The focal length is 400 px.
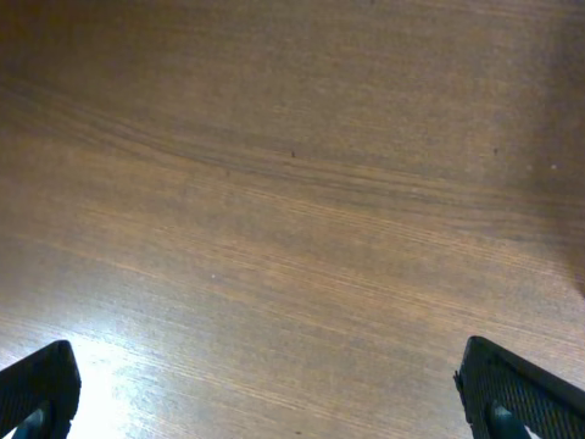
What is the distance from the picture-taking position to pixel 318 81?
13.15 inches

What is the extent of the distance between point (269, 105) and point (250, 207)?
9.0 cm

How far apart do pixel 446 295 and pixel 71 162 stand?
0.353 m

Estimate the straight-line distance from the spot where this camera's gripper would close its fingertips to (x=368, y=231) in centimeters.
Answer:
23.5

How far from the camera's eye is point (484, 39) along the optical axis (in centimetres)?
31.5

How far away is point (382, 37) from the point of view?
32.8 cm

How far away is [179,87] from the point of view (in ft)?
1.164

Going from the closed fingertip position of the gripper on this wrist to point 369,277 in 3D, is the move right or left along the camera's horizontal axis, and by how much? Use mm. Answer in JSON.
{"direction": "right", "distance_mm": 66}

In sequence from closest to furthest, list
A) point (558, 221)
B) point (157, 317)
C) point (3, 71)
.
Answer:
point (558, 221) → point (157, 317) → point (3, 71)

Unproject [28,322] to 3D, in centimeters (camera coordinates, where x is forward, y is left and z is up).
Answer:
(36.5, 25.4, -9.9)

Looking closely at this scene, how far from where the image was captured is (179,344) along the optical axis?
0.339 metres

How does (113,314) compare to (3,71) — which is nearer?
(113,314)

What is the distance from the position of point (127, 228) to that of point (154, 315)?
82mm

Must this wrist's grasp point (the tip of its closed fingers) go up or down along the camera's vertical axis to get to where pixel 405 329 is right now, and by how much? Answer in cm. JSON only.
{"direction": "down", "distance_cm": 5.2}

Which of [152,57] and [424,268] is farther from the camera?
[152,57]

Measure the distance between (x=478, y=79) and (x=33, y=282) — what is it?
432 millimetres

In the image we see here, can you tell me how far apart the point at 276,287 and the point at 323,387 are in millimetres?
88

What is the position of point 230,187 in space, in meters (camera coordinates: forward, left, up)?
(0.340, 0.054, 0.028)

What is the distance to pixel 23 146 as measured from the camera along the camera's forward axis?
0.378m

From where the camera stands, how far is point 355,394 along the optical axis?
1.027ft

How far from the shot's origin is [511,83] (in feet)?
1.015

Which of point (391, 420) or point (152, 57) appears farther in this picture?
point (152, 57)

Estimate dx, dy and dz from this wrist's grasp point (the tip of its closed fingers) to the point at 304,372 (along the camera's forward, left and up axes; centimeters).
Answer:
(22.5, -1.5, -9.0)

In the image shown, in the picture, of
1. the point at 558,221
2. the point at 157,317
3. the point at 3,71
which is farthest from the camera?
the point at 3,71

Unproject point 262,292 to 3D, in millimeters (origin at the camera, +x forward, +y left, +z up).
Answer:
(330, 25, -61)

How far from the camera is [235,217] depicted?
13.30 inches

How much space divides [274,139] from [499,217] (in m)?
0.186
